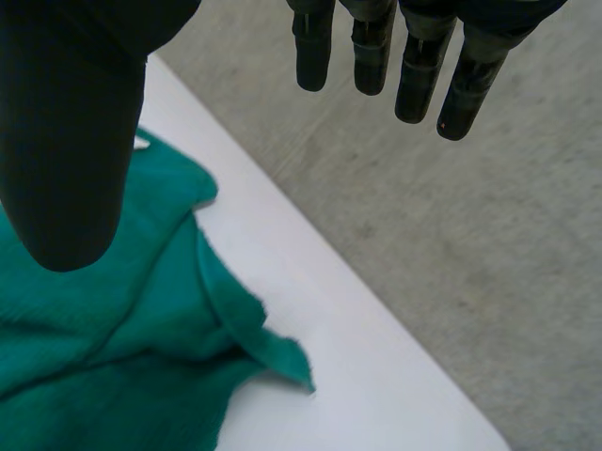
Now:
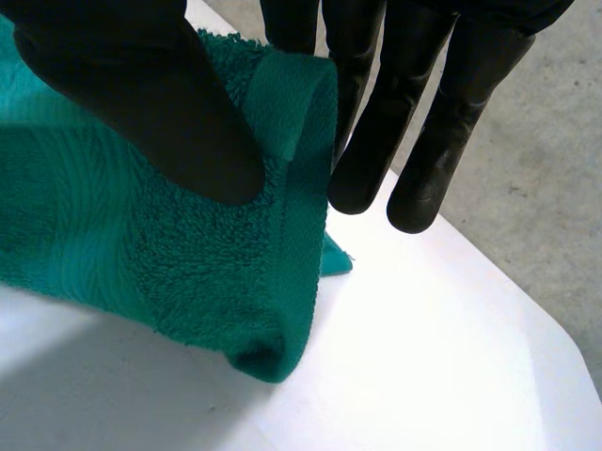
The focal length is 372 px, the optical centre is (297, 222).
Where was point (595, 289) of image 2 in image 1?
[535, 408]
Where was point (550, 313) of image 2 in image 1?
[495, 425]
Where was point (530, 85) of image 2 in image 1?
[477, 214]
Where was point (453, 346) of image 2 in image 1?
out of view
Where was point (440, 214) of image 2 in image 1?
[396, 318]
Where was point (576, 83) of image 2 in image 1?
[515, 219]
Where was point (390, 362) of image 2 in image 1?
out of view
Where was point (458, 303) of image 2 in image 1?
[386, 433]
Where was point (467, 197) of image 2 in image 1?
[421, 306]
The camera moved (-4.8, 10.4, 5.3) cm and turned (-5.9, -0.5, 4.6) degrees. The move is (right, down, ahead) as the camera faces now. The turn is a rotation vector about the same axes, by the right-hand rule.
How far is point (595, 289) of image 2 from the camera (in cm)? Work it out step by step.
In image 1: (535, 408)
Lens distortion: small
With the camera's turn undone = (535, 408) rotated by (5.9, 0.5, -4.6) degrees = (542, 345)
Shift in y = 345 - 289 = 56 px
Pixels from centre = 345 - 222 = 123 px
Depth = (focal length * move down - pixels from centre * move ahead) / shift = (372 * 10.4 - 123 * 5.3) / 56 = (3868.8 - 651.9) / 56 = 3216.9 / 56 = 57.4 cm
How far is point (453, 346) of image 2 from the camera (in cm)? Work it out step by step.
In image 1: out of view, so can't triangulate
Depth ~ 32.3 cm
